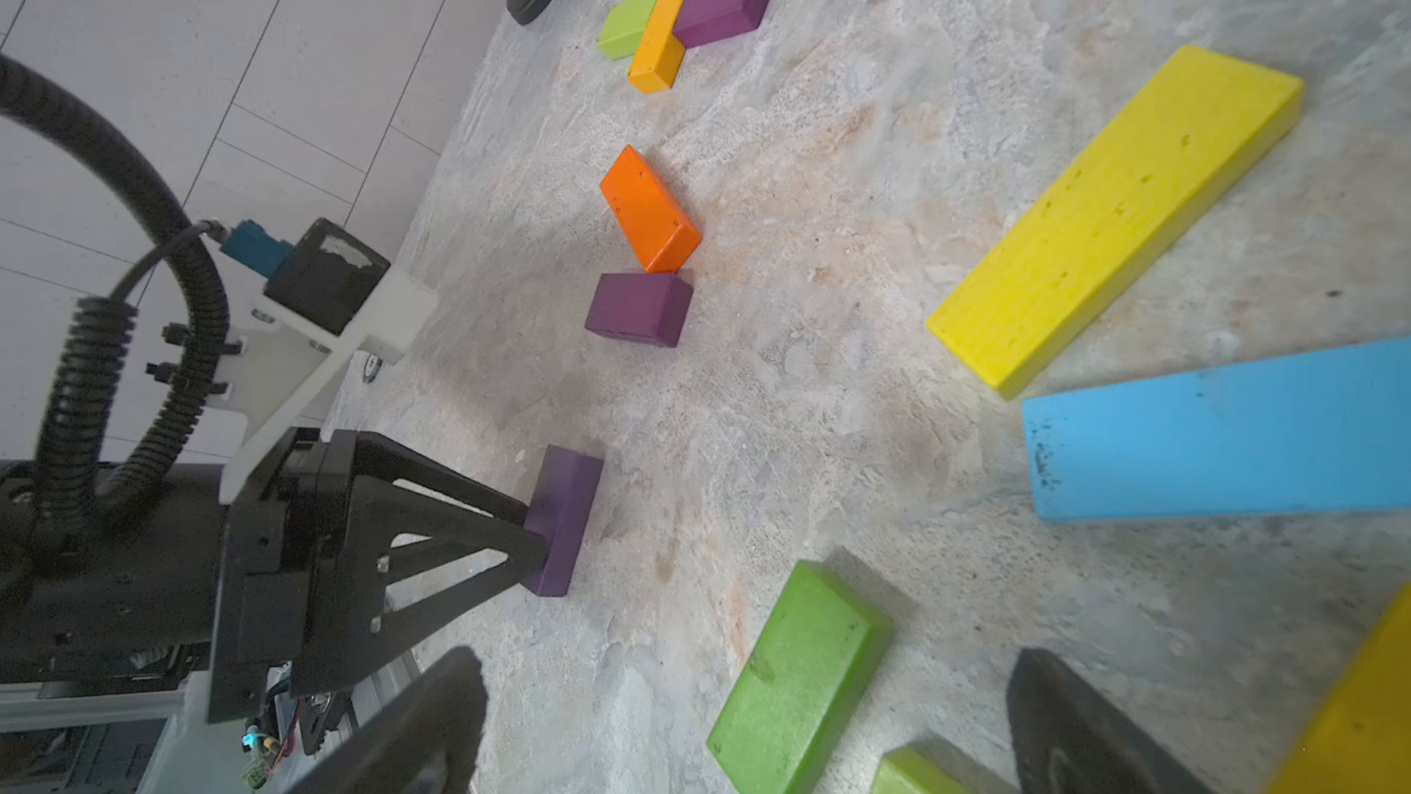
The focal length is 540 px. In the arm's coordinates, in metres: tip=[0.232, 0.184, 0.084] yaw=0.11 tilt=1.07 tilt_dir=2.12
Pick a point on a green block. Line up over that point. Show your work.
Green block: pixel (820, 646)
Where the gripper would land: (918, 664)
Gap right in the image ≈ -0.024 m
Gap up in the image ≈ 0.004 m
Image right, in the arm's axes = (cos(yaw), sin(yaw)) = (cos(0.11), sin(0.11)) = (0.994, 0.110)
Image up, in the arm's axes = (-sin(yaw), cos(yaw)) = (-0.110, 0.994)
Move = gap right × image right + gap up × image up = -0.024 × (0.994, 0.110) + 0.004 × (-0.110, 0.994) = (-0.024, 0.001) m
Target = tip + move = (0.232, 0.184) + (-0.024, 0.001) = (0.208, 0.185) m
Length of the move = √((-0.024)² + 0.001²) = 0.024 m
Lined up before the move (within 0.02 m)? 0.024 ≥ 0.02, so no
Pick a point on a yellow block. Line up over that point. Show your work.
Yellow block: pixel (1215, 107)
Where the gripper would land: (918, 664)
Gap right in the image ≈ 0.098 m
Gap up in the image ≈ 0.113 m
Image right, in the arm's axes = (cos(yaw), sin(yaw)) = (cos(0.11), sin(0.11)) = (0.994, 0.110)
Image up, in the arm's axes = (-sin(yaw), cos(yaw)) = (-0.110, 0.994)
Move = gap right × image right + gap up × image up = 0.098 × (0.994, 0.110) + 0.113 × (-0.110, 0.994) = (0.085, 0.123) m
Target = tip + move = (0.232, 0.184) + (0.085, 0.123) = (0.317, 0.307) m
Length of the move = √(0.085² + 0.123²) = 0.150 m
Lined up before the move (within 0.02 m)? 0.150 ≥ 0.02, so no
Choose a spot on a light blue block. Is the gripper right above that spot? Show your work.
Light blue block: pixel (1279, 425)
Where the gripper would land: (918, 664)
Gap right in the image ≈ 0.087 m
Gap up in the image ≈ 0.041 m
Image right, in the arm's axes = (cos(yaw), sin(yaw)) = (cos(0.11), sin(0.11)) = (0.994, 0.110)
Image up, in the arm's axes = (-sin(yaw), cos(yaw)) = (-0.110, 0.994)
Move = gap right × image right + gap up × image up = 0.087 × (0.994, 0.110) + 0.041 × (-0.110, 0.994) = (0.082, 0.050) m
Target = tip + move = (0.232, 0.184) + (0.082, 0.050) = (0.314, 0.234) m
Length of the move = √(0.082² + 0.050²) = 0.096 m
Lined up (within 0.02 m)? 0.096 ≥ 0.02, so no
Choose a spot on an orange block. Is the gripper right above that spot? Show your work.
Orange block: pixel (659, 228)
Where the gripper would land: (918, 664)
Gap right in the image ≈ -0.099 m
Gap up in the image ≈ 0.175 m
Image right, in the arm's axes = (cos(yaw), sin(yaw)) = (cos(0.11), sin(0.11)) = (0.994, 0.110)
Image up, in the arm's axes = (-sin(yaw), cos(yaw)) = (-0.110, 0.994)
Move = gap right × image right + gap up × image up = -0.099 × (0.994, 0.110) + 0.175 × (-0.110, 0.994) = (-0.118, 0.163) m
Target = tip + move = (0.232, 0.184) + (-0.118, 0.163) = (0.114, 0.347) m
Length of the move = √((-0.118)² + 0.163²) = 0.201 m
Lined up (within 0.02 m)? 0.201 ≥ 0.02, so no
